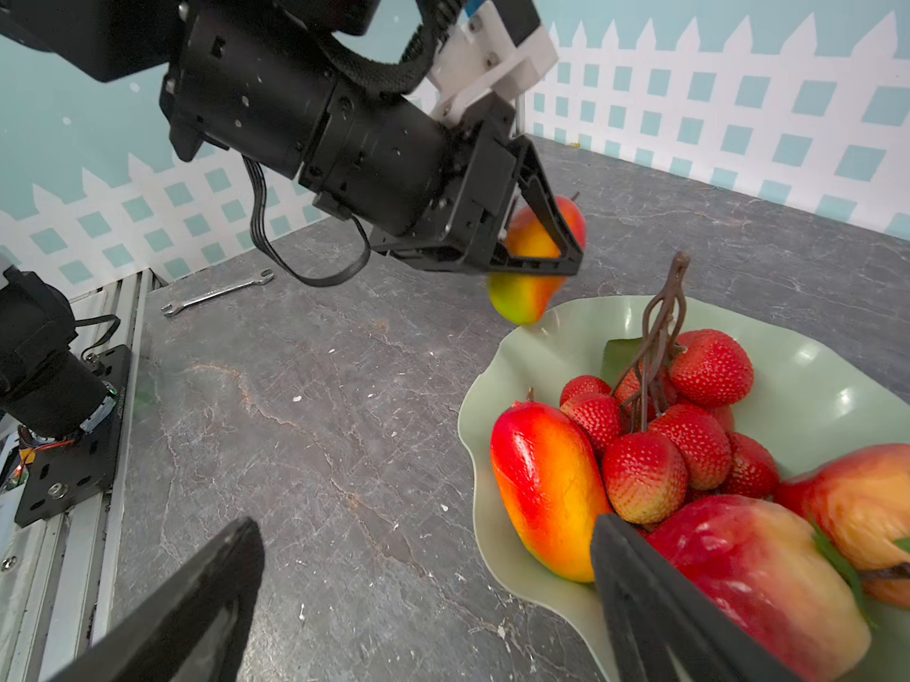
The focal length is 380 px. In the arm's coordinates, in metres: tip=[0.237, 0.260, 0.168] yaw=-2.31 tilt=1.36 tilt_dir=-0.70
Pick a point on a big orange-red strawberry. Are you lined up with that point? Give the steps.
Big orange-red strawberry: at (710, 370)
Spot straight below the gripper: below the picture
Gap right in the picture ≈ 0.143 m
Gap up in the picture ≈ 0.101 m
Picture right, in the arm's axes = (cos(yaw), sin(yaw)) = (cos(-2.31), sin(-2.31)) = (-0.674, -0.739)
Picture up, in the arm's axes = (-sin(yaw), cos(yaw)) = (0.739, -0.674)
Move = gap right × picture right + gap up × picture up = 0.143 × (-0.674, -0.739) + 0.101 × (0.739, -0.674) = (-0.022, -0.174) m
New position = tip + move = (0.237, 0.260) + (-0.022, -0.174) = (0.215, 0.086) m
Length of the move = √((-0.022)² + (-0.174)²) = 0.175 m
Lined up (within 0.02 m)? 0.175 ≥ 0.02, so no
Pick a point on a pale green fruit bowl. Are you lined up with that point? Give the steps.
Pale green fruit bowl: at (817, 410)
Spot straight below the gripper: below the picture
Gap right in the picture ≈ 0.208 m
Gap up in the picture ≈ 0.096 m
Picture right, in the arm's axes = (cos(yaw), sin(yaw)) = (cos(-2.31), sin(-2.31)) = (-0.674, -0.739)
Picture up, in the arm's axes = (-sin(yaw), cos(yaw)) = (0.739, -0.674)
Move = gap right × picture right + gap up × picture up = 0.208 × (-0.674, -0.739) + 0.096 × (0.739, -0.674) = (-0.069, -0.218) m
New position = tip + move = (0.237, 0.260) + (-0.069, -0.218) = (0.168, 0.042) m
Length of the move = √((-0.069)² + (-0.218)²) = 0.229 m
Lined up (within 0.02 m)? 0.229 ≥ 0.02, so no
